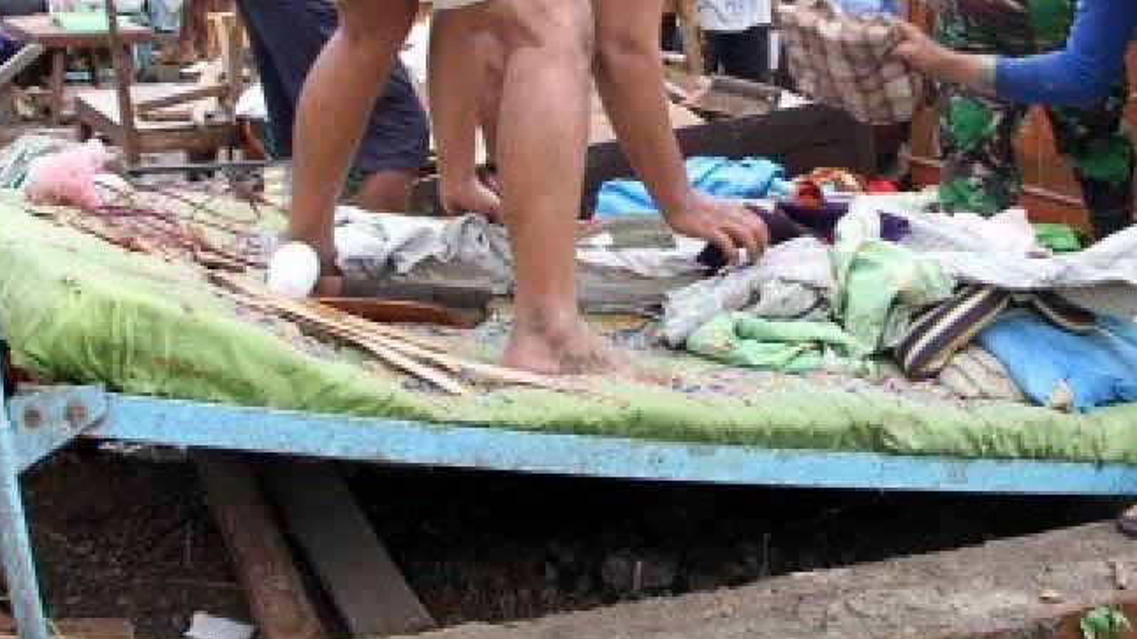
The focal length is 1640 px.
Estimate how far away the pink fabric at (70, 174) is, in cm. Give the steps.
Edges: (26, 174), (105, 174)
True size ~ 17.7 cm
Size in pixels = 105 - 26 = 79 px
Distance from the camera = focal length * true size / size in pixels = 1640 * 17.7 / 79 = 367.4 cm
